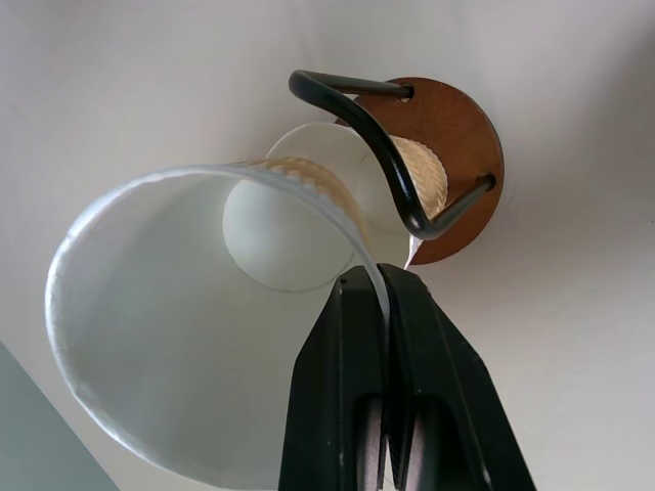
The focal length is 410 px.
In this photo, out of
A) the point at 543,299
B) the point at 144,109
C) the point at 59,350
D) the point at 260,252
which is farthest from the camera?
the point at 144,109

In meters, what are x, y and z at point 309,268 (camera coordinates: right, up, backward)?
(-0.008, -0.009, -0.167)

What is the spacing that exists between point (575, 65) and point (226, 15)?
19.6 cm

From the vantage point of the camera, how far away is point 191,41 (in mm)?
263

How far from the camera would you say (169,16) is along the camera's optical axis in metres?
0.266

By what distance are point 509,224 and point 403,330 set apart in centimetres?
16.9

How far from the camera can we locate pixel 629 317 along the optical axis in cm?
19.9

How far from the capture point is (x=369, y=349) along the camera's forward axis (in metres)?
0.065

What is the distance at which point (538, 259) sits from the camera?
8.29 inches

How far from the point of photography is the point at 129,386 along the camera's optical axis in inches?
3.43

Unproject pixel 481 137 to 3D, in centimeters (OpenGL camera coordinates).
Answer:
(7.7, 5.5, -20.2)

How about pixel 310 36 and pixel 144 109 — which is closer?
pixel 310 36

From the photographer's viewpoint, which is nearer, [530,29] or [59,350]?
[59,350]

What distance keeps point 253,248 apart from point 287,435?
0.383ft

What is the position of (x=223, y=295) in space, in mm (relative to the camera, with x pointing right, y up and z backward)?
(-39, -18, -150)

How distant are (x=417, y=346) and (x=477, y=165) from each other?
16.6cm

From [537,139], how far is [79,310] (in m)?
0.202

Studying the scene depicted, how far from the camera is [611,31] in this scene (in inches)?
6.72

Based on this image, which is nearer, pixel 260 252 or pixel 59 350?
pixel 59 350

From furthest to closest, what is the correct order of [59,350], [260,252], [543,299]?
[543,299] → [260,252] → [59,350]

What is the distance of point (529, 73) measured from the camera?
189mm

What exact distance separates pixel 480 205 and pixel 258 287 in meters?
0.124

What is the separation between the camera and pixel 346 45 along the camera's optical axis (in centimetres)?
22.2
